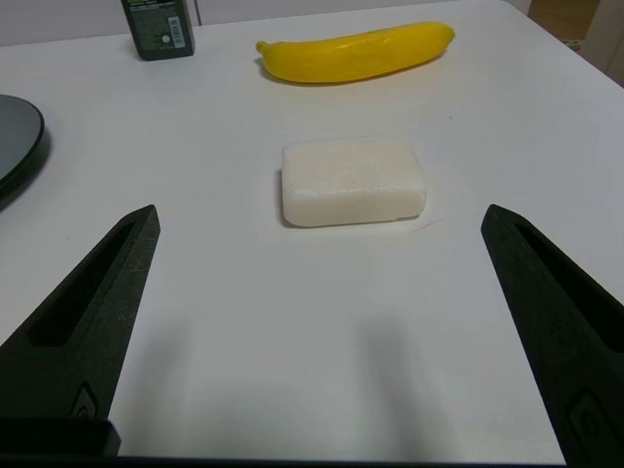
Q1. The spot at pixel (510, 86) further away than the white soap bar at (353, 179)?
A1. yes

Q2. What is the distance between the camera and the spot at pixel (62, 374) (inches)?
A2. 3.0in

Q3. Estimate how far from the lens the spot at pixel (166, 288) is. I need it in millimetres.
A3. 251mm

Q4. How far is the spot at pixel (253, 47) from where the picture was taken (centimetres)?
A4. 51.6cm

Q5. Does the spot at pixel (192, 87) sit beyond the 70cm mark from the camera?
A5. no

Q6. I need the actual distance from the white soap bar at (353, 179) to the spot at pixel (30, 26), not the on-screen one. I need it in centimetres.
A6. 56.7cm

